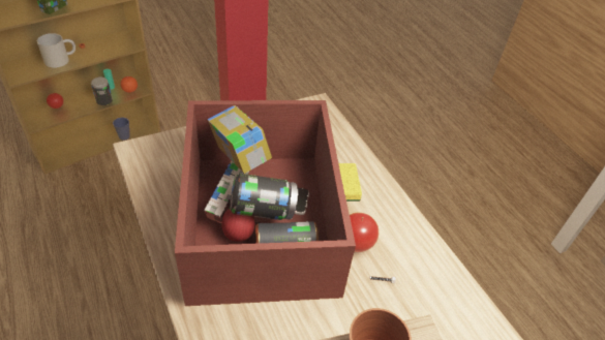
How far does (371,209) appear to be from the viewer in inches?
45.32

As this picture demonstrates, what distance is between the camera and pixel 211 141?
1.180m

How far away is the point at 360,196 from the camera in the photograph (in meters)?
1.153

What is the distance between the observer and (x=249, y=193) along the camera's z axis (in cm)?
96.7

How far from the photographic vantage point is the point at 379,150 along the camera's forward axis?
7.853 feet

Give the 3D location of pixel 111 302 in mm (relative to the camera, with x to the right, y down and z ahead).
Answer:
(-658, 455, 1753)

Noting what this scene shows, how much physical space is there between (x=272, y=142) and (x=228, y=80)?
44.01 inches

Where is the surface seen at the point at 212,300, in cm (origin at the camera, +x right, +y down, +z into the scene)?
(-16.7, 24.2, 94.4)

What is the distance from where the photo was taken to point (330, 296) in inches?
38.37

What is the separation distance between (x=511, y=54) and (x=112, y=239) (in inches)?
84.34

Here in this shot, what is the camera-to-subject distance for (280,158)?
1241 mm

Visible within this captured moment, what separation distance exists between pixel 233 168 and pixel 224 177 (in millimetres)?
25

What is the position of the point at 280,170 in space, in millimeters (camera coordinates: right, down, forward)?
(-52, 0, 1215)

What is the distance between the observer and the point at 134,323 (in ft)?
5.586

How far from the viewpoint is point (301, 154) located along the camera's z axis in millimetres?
1238

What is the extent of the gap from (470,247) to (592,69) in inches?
39.95
